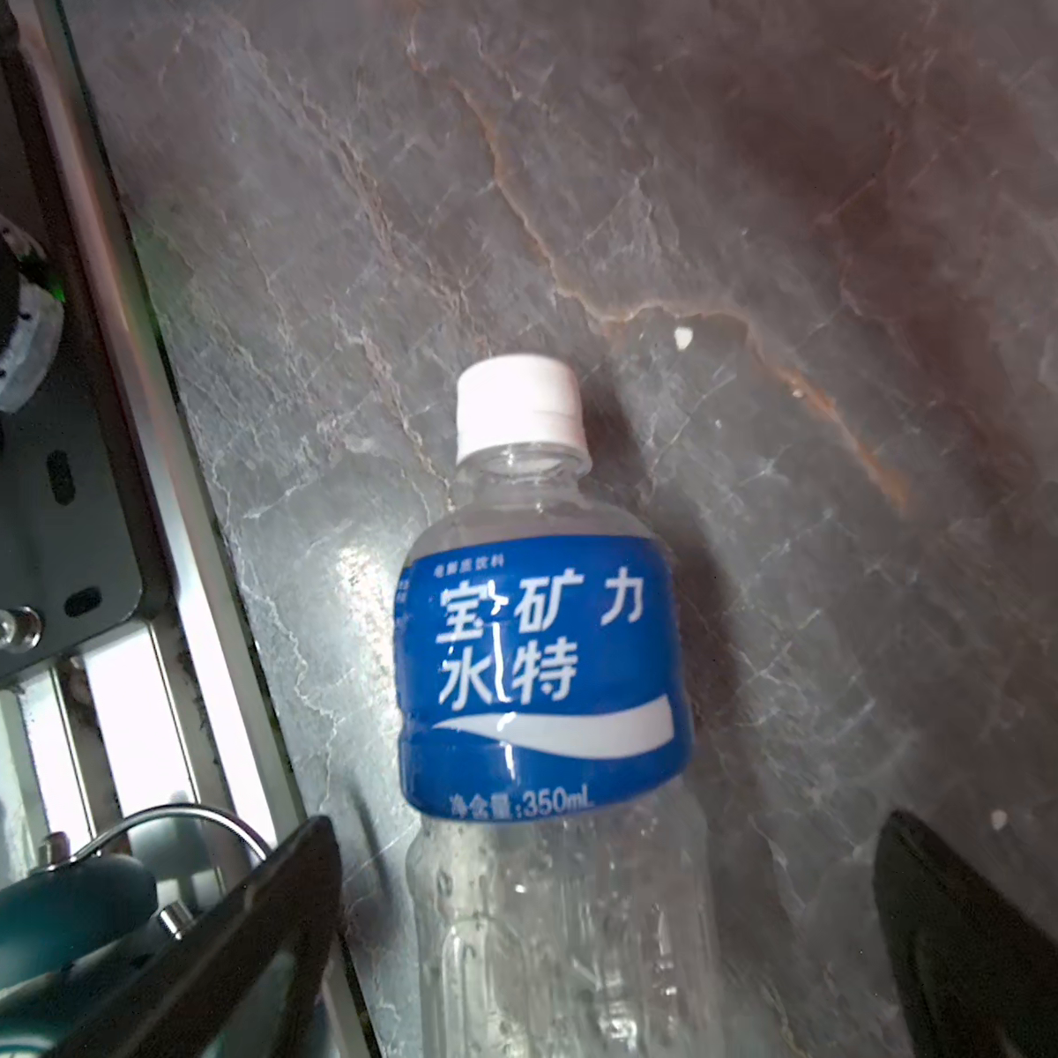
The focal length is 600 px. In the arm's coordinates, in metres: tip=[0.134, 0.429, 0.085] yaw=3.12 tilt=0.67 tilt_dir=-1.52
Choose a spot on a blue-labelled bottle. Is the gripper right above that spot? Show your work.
Blue-labelled bottle: at (512, 755)
Spot straight below the gripper: (596, 830)
Error right in the picture ≈ -0.014 m
Error up in the picture ≈ 0.013 m
Picture right, in the arm's axes = (cos(yaw), sin(yaw)) = (cos(3.12), sin(3.12)) = (-1.000, 0.022)
Picture up, in the arm's axes = (-sin(yaw), cos(yaw)) = (-0.022, -1.000)
Move = error right * picture right + error up * picture up = -0.014 * (-1.000, 0.022) + 0.013 * (-0.022, -1.000) = (0.014, -0.013) m
Target = tip + move = (0.134, 0.429) + (0.014, -0.013) = (0.148, 0.416) m
Length of the move = sqrt(0.014^2 + (-0.013)^2) = 0.019 m
Lined up (within 0.02 m)? 0.019 < 0.02, so yes
